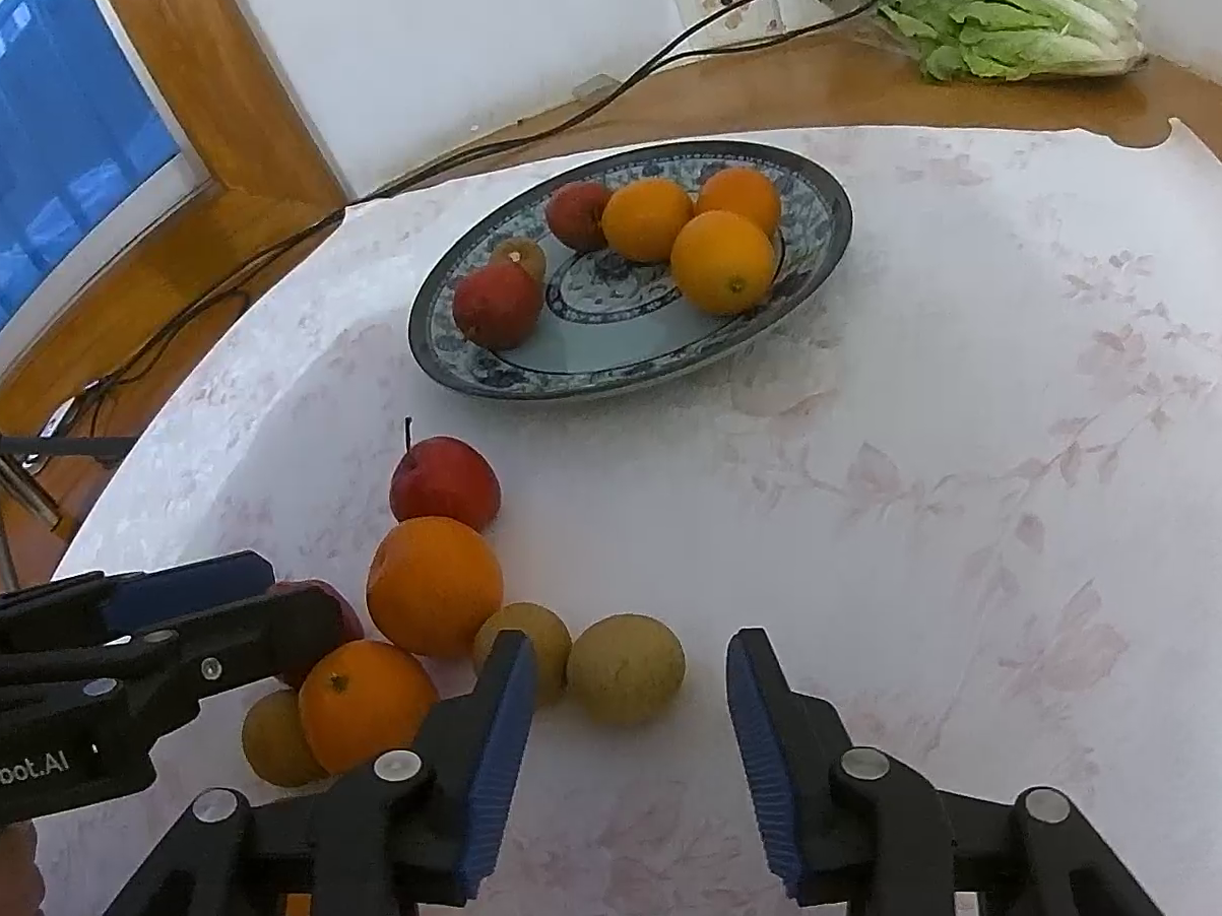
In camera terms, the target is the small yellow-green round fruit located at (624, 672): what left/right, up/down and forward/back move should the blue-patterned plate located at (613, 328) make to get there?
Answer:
0.5 cm right, 9.4 cm down, 9.1 cm back
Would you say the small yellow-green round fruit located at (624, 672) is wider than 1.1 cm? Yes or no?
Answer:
Yes
